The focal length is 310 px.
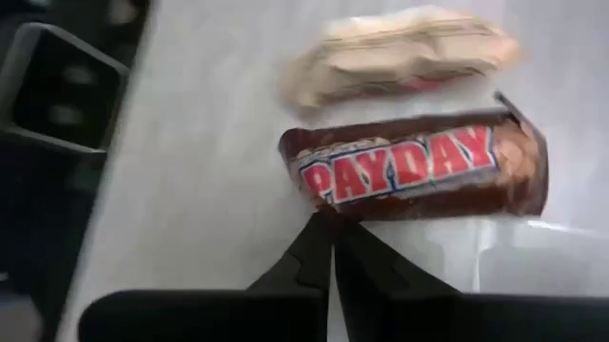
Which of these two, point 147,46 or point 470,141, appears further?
point 147,46

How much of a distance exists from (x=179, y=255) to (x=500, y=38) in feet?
0.457

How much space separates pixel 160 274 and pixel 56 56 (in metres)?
0.094

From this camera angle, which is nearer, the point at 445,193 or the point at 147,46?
the point at 445,193

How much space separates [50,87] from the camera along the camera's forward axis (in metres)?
0.117

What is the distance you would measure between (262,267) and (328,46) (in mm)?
84

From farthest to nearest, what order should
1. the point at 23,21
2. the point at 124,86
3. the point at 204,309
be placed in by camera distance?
the point at 124,86, the point at 23,21, the point at 204,309

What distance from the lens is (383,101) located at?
0.118 m

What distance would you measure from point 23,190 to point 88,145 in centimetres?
5.5

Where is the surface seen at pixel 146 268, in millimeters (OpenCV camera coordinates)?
(-68, 40, 130)

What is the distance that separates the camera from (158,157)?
13.7 cm

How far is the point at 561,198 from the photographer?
0.324 ft

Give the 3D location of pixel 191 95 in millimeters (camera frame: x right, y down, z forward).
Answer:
(-51, -35, 138)

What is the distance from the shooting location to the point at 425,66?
102 millimetres

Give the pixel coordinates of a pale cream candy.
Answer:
(400,52)

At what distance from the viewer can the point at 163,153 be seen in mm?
137

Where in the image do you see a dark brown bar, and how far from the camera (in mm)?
(418, 166), 89 mm

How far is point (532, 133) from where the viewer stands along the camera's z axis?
0.086m

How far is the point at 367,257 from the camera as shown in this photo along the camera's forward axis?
7.3cm
